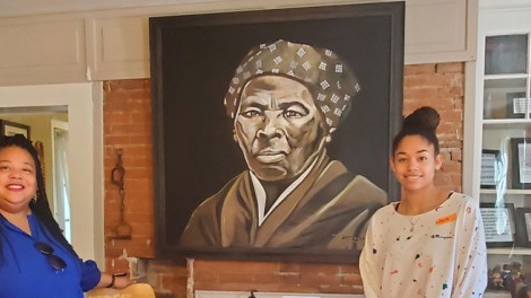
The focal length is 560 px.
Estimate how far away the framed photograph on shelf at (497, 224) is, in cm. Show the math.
Endpoints: (494, 203), (494, 246)
True size ≈ 22.7 cm
Size in the image = 246 - 203 = 43 px
Depth = focal length × true size / size in the image = 560 × 22.7 / 43 = 295.6 cm
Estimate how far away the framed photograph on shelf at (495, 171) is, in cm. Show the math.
Endpoints: (493, 149), (493, 188)
True size ≈ 20.6 cm
Size in the image = 188 - 149 = 39 px
Depth = focal length × true size / size in the image = 560 × 20.6 / 39 = 295.8 cm
